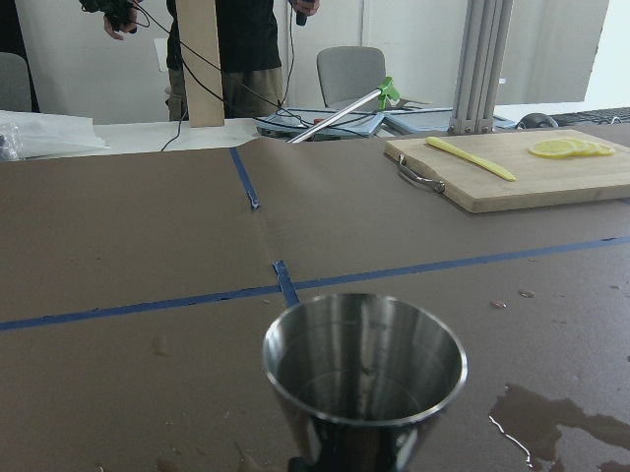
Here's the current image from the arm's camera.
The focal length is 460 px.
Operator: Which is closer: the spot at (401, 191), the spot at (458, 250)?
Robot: The spot at (458, 250).
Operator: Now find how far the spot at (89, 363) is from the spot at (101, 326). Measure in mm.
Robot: 35 millimeters.
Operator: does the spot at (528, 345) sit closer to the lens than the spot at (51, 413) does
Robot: Nope.
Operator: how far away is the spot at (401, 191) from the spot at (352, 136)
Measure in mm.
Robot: 588 millimeters.
